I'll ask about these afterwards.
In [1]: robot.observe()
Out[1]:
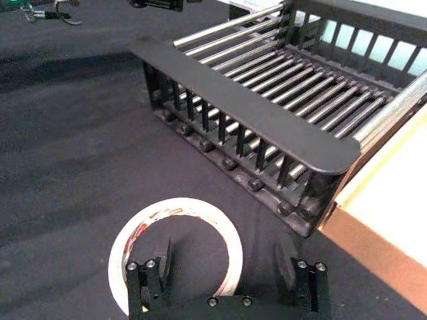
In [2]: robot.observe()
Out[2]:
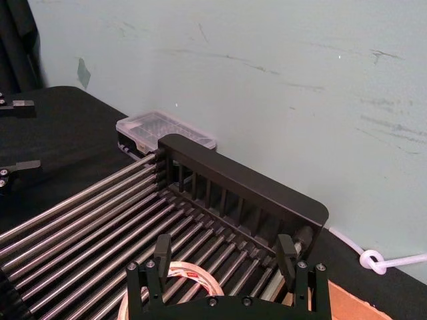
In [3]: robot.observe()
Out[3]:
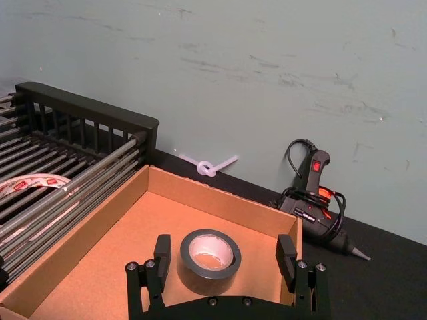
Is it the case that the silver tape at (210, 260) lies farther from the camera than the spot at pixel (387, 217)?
No.
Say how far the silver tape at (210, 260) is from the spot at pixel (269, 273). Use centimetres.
6.4cm.
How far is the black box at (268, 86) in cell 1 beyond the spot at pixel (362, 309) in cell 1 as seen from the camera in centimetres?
16.4cm.
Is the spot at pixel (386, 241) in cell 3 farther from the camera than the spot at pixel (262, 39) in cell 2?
Yes.
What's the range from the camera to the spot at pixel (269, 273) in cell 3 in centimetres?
27.6cm.
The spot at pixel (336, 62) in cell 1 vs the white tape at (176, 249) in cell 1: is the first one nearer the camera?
No.
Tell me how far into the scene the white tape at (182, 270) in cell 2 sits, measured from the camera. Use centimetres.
26.0cm.
